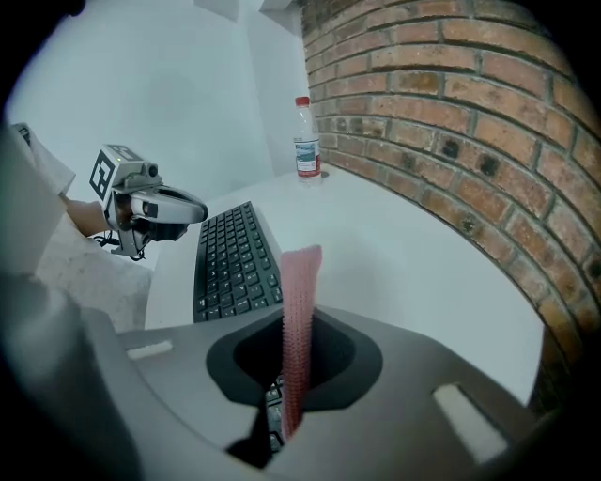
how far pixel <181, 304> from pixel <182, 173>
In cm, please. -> 56.6 centimetres
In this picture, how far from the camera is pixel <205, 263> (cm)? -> 19.8 centimetres
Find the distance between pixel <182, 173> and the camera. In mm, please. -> 465 millimetres
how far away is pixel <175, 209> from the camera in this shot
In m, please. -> 0.141 metres
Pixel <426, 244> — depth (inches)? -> 8.0 inches
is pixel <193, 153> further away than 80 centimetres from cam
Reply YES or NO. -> NO
